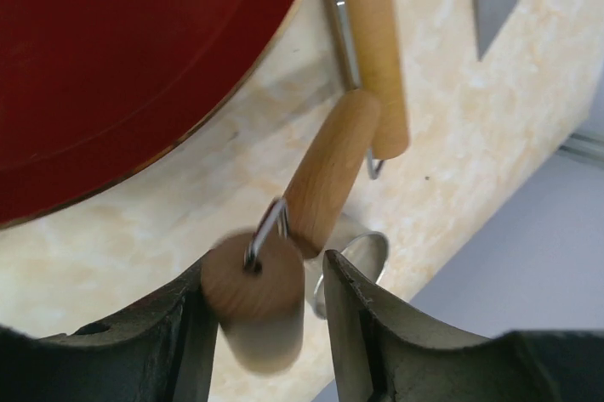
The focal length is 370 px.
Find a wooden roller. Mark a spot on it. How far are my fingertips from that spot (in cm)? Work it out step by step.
Where the fingertips would meet: at (273, 257), depth ≈ 14.9 cm
Wooden roller: at (367, 21), depth ≈ 17.8 cm
Forward = object depth - fingertip depth = 17.8 - 14.9 = 2.9 cm
Right of the fingertips ≈ 4.5 cm
Down from the fingertips ≈ -11.1 cm
Total distance = √(forward² + right² + down²) = √(2.9² + 4.5² + (-11.1)²) = 12.3 cm
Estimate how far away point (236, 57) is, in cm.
15.5
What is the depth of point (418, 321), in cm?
8.0
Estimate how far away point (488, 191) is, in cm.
41.3
